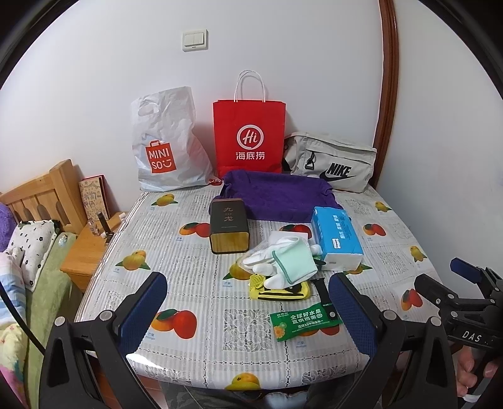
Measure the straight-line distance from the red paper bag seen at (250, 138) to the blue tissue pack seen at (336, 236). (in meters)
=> Roughly 0.405m.
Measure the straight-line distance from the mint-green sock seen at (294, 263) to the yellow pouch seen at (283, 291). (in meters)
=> Roughly 0.052m.
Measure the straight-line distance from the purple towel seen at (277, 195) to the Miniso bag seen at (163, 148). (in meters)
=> Roughly 0.370m.
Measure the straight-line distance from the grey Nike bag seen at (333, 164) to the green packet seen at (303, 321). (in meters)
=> Roughly 0.518m.
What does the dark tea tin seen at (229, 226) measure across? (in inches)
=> Around 3.1in across.
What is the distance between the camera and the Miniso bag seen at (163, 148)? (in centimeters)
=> That's 48.7cm.
